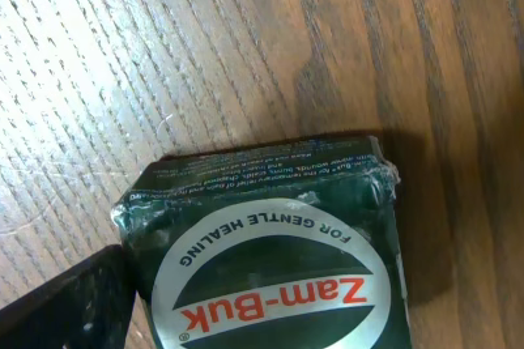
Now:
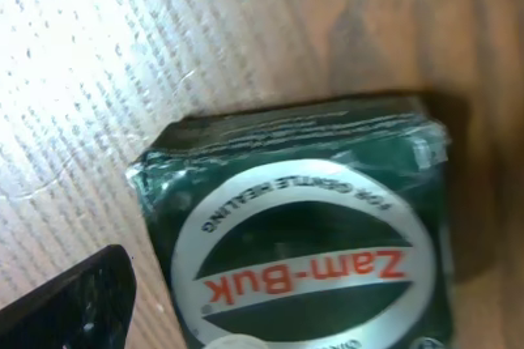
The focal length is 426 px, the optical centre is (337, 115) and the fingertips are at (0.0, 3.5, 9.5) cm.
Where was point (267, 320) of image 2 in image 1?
[240, 345]
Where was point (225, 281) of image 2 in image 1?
[201, 310]
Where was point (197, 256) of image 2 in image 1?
[175, 287]
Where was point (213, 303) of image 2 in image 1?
[190, 331]
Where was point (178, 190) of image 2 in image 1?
[157, 228]
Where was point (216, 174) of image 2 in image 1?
[192, 213]
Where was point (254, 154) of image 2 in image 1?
[227, 195]
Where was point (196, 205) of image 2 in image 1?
[174, 242]
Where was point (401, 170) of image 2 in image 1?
[360, 207]
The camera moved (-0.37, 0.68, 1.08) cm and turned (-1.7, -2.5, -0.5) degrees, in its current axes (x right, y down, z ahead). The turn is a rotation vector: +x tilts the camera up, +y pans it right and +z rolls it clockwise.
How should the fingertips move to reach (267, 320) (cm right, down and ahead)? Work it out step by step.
In image 1: (240, 345)
Lens distortion: small
With the camera's turn undone = (240, 345) rotated by (1.7, 2.5, 0.5) degrees = (259, 326)
Parallax in x = 259 - 267 = -8 px, too small to triangulate
Depth ≈ 9.6 cm
Right of the camera = (x - centre x) * depth / focal length = (267 - 337) * 9.6 / 426 = -1.6 cm
Down from the camera = (y - centre y) * depth / focal length = (320 - 115) * 9.6 / 426 = 4.6 cm
Offset = (right, down, depth) - fingertips = (-1.6, 4.6, 9.6) - (0.0, 3.5, 9.5) = (-1.6, 1.1, 0.1) cm
Is that point where the fingertips would close? maybe
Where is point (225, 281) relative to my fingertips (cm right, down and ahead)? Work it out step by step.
In image 1: (201, 310)
Lens distortion: small
With the camera's turn undone = (201, 310) rotated by (1.7, 2.5, 0.5) degrees = (221, 291)
Parallax in y = 291 - 281 = 10 px
Pixels from centre = 291 - 115 = 176 px
Depth = (focal length * move down - pixels from centre * move ahead) / parallax = (426 * 0.68 - 176 * 1.08) / 10 = (289.68 - 190.08) / 10 = 99.6 / 10 = 10.0 cm
Right of the camera = (x - centre x) * depth / focal length = (225 - 337) * 10.0 / 426 = -2.6 cm
Down from the camera = (y - centre y) * depth / focal length = (281 - 115) * 10.0 / 426 = 3.9 cm
Offset = (right, down, depth) - fingertips = (-2.6, 3.9, 10.0) - (0.0, 3.5, 9.5) = (-2.6, 0.4, 0.5) cm
Is that point where the fingertips would close? maybe
